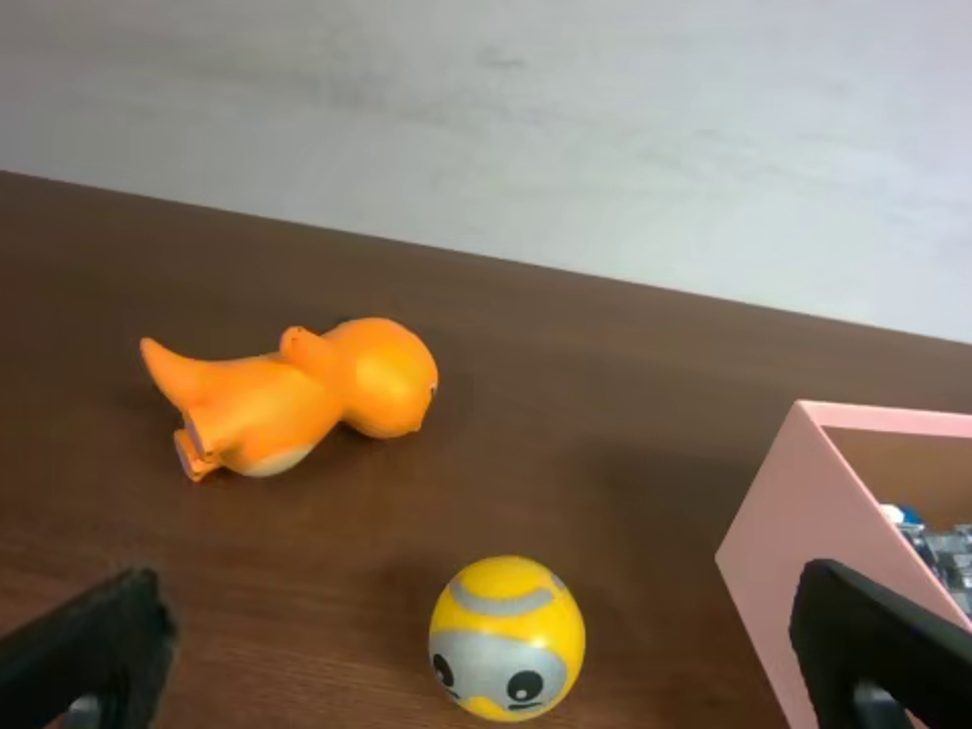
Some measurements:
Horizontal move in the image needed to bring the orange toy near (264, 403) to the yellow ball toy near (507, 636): right.
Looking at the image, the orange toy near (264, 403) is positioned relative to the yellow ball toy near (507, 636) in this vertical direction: up.
